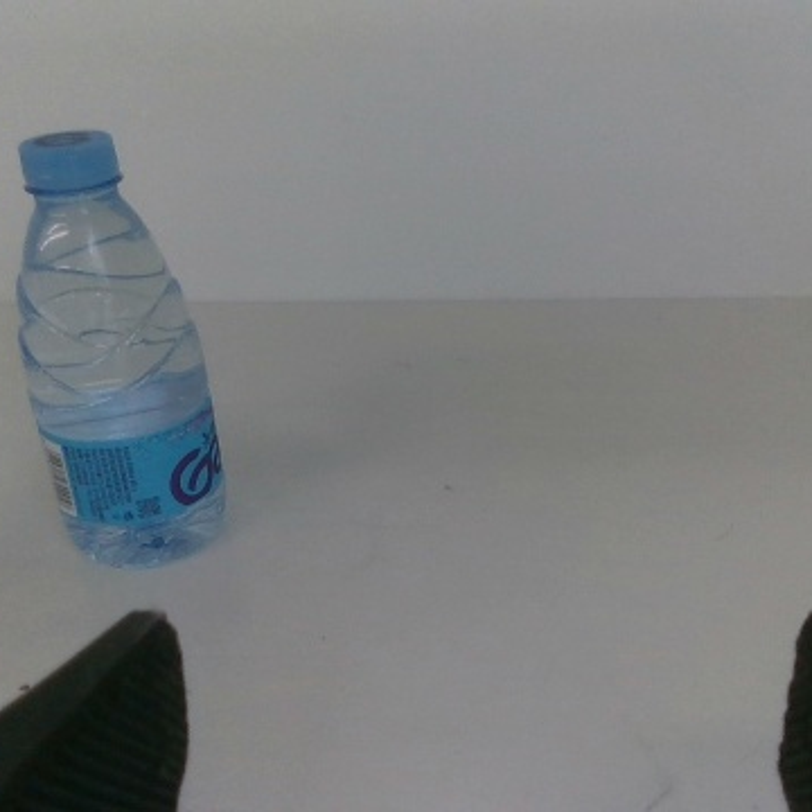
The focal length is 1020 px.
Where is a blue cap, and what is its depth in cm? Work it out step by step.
Location: (66, 159)
Opposite edges: (23, 167), (115, 156)
Span in the image = sqrt((115 - 23)**2 + (167 - 156)**2) = 93 px
Actual span ~ 3.0 cm
Depth = focal length * actual span / span in the image = 1020 * 3.0 / 93 = 32.9 cm
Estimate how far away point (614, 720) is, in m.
0.326
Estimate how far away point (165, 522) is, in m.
0.396
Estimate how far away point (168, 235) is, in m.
0.645
